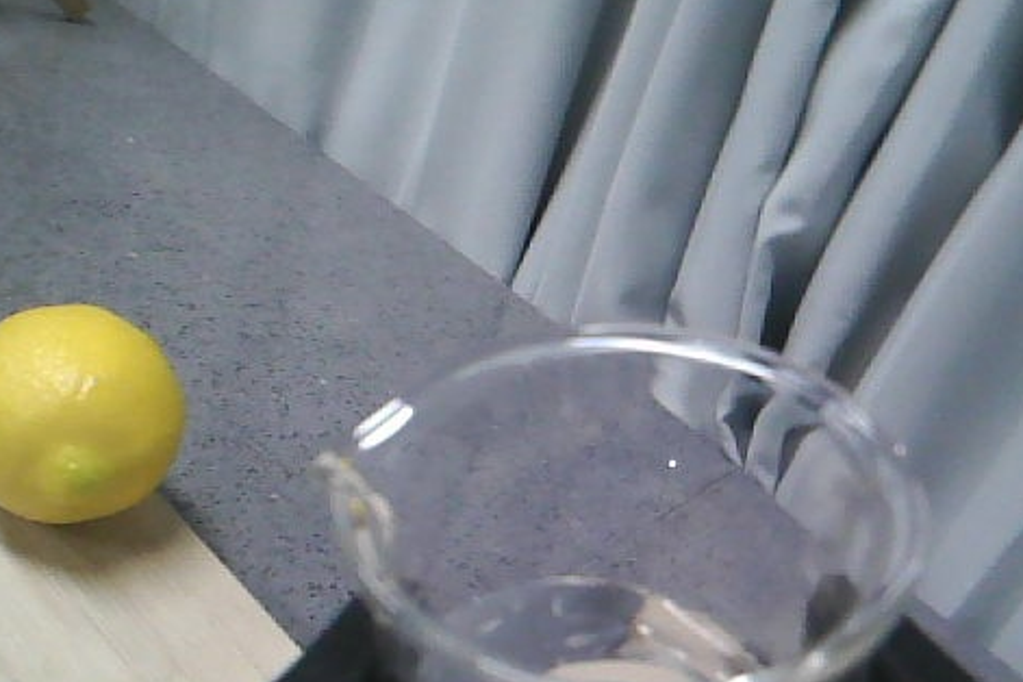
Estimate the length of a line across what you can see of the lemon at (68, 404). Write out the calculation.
Actual size ≈ 6.8 cm
Endpoints: (68, 305), (68, 522)
Size in pixels = 522 - 305 = 217 px
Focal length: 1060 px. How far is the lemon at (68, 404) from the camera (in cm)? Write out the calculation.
Depth = focal length × actual size / size in pixels = 1060 × 6.8 / 217 = 33.2 cm
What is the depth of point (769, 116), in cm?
54.9
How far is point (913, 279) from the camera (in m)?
0.55
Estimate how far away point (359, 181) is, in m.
0.73
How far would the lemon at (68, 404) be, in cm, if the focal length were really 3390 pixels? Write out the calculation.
Depth = focal length × actual size / size in pixels = 3390 × 6.8 / 217 = 106.2 cm
